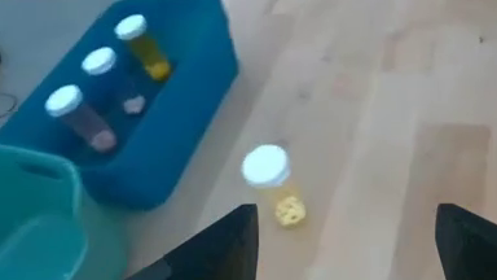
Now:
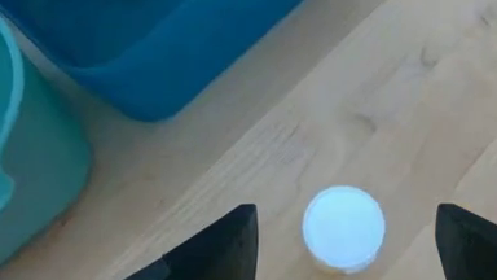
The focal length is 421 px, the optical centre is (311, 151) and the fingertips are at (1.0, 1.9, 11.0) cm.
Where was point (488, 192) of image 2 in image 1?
[370, 141]
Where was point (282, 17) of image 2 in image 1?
[211, 118]
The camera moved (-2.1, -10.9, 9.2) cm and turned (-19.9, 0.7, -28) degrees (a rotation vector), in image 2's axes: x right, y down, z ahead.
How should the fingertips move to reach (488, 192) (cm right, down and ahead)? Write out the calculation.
In image 1: (370, 141)
Lens distortion: small
Without the rotation = (370, 141) rotated by (19.9, -0.7, 28) degrees = (402, 24)
Parallax in y = 24 - 192 = -168 px
Pixels from centre = 24 - 151 = -127 px
Depth = (focal length × move down - pixels from centre × move ahead) / parallax = (421 × (-10.9) - (-127) × 9.2) / (-168) = (-4588.9 - (-1168.4)) / (-168) = -3420.5 / (-168) = 20.4 cm
Right of the camera = (x - centre x) × depth / focal length = (488 - 311) × 20.4 / 421 = 8.6 cm
Down from the camera = (y - centre y) × depth / focal length = (192 - 151) × 20.4 / 421 = 2.0 cm
Offset = (right, down, depth) - fingertips = (8.6, 2.0, 20.4) - (1.0, 1.9, 11.0) = (7.6, 0.1, 9.4) cm
Would the fingertips close on that exact spot? no
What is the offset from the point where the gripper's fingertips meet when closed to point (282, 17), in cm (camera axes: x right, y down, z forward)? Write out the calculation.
In image 1: (211, 118)
Lens distortion: small
Without the rotation = (211, 118) rotated by (19.9, -0.7, 28) degrees = (263, -86)
Parallax in y = -86 - 17 = -103 px
Pixels from centre = -86 - 151 = -237 px
Depth = (focal length × move down - pixels from centre × move ahead) / parallax = (421 × (-10.9) - (-237) × 9.2) / (-103) = (-4588.9 - (-2180.4)) / (-103) = -2408.5 / (-103) = 23.4 cm
Right of the camera = (x - centre x) × depth / focal length = (282 - 311) × 23.4 / 421 = -1.6 cm
Down from the camera = (y - centre y) × depth / focal length = (17 - 151) × 23.4 / 421 = -7.4 cm
Offset = (right, down, depth) - fingertips = (-1.6, -7.4, 23.4) - (1.0, 1.9, 11.0) = (-2.6, -9.3, 12.4) cm
Would the fingertips close on that exact spot? no
